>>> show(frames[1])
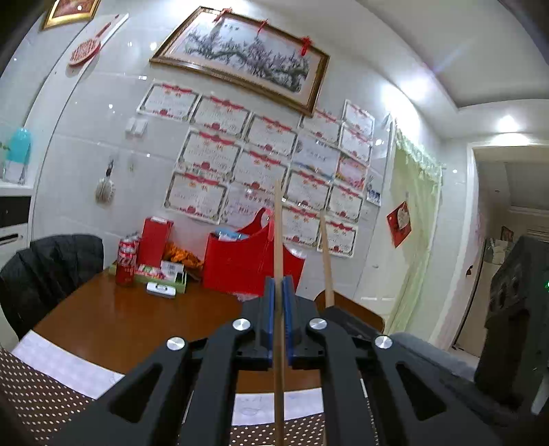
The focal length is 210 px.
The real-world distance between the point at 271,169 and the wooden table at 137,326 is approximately 90 cm.
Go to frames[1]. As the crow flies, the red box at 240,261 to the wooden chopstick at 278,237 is 69 cm.
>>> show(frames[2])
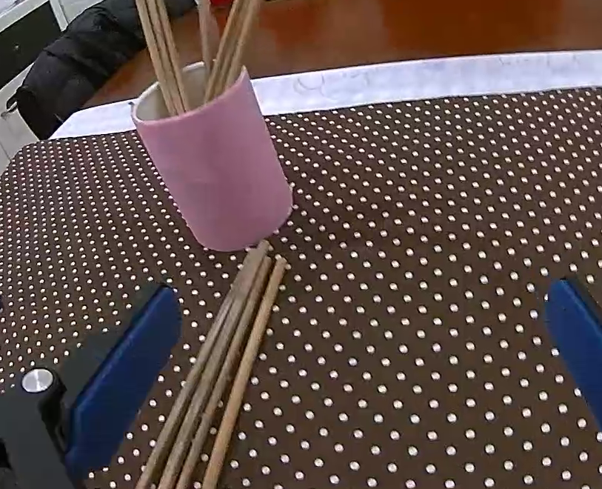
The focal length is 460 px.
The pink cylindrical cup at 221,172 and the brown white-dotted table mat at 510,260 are 18 cm apart.
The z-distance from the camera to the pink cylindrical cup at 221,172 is 28 cm.
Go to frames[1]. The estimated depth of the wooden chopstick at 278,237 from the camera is 15 cm.
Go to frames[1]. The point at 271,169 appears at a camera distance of 104 cm.
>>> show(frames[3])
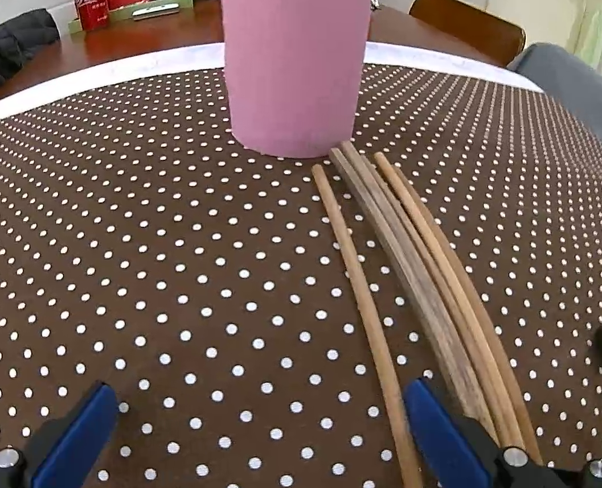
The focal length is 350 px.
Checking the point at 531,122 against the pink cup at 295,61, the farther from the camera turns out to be the point at 531,122.
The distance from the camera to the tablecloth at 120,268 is 13 cm.
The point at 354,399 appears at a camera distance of 11 cm.
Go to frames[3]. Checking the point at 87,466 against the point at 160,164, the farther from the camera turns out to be the point at 160,164.
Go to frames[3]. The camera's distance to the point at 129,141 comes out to 20 cm.
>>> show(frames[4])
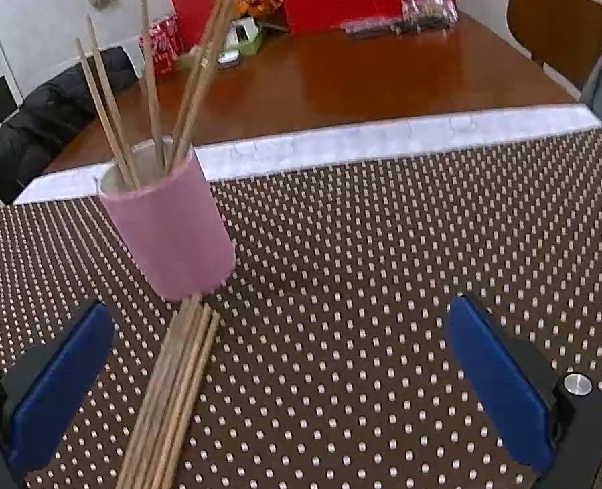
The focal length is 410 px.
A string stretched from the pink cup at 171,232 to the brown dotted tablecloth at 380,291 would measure 16 cm.
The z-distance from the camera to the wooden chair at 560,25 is 66 cm.
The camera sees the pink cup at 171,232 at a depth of 29 cm.
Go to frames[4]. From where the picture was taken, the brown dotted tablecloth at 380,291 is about 30 cm away.
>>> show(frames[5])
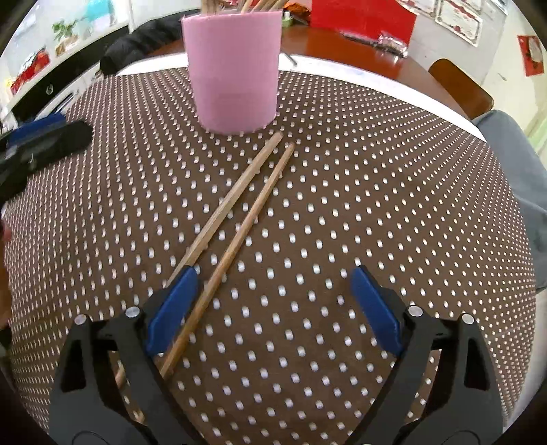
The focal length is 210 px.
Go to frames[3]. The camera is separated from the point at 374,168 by 18 cm.
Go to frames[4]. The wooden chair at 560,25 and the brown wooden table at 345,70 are 51 cm apart.
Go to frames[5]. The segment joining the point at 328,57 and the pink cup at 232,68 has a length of 32 cm.
